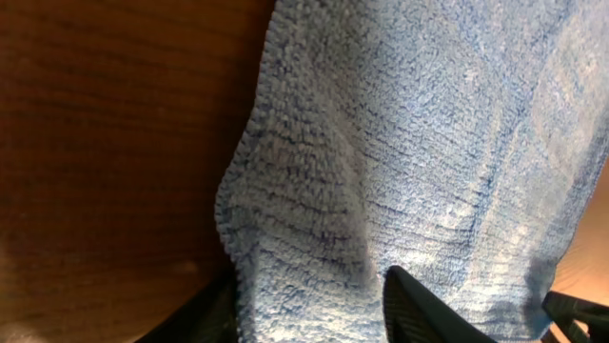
Depth-wise, the spot at 344,120 or the spot at 566,39: which comes first?

The spot at 344,120

Is the camera closer to the spot at 146,242 than to the spot at 477,228? (yes/no)

Yes

If I'm looking through this camera, how far away is the spot at 97,100?

6.5 centimeters

I'm wondering how far the spot at 309,91 is from the spot at 97,100.

5.2 centimeters

